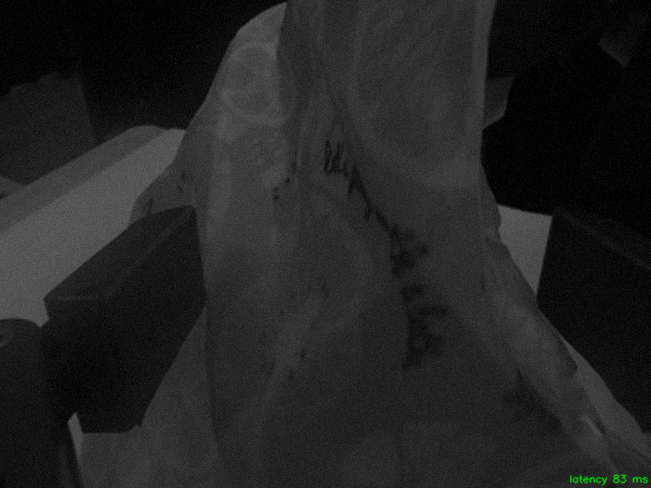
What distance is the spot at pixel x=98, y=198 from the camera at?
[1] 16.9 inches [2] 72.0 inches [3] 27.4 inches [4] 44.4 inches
1
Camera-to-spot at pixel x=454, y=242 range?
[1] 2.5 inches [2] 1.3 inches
1
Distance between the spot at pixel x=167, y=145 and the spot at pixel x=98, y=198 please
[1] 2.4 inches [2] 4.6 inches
2
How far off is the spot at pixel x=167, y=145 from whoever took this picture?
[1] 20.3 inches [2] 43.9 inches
1
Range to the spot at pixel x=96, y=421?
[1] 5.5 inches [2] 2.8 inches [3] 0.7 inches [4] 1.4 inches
2
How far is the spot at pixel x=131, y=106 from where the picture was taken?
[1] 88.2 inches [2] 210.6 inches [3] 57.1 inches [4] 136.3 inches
3
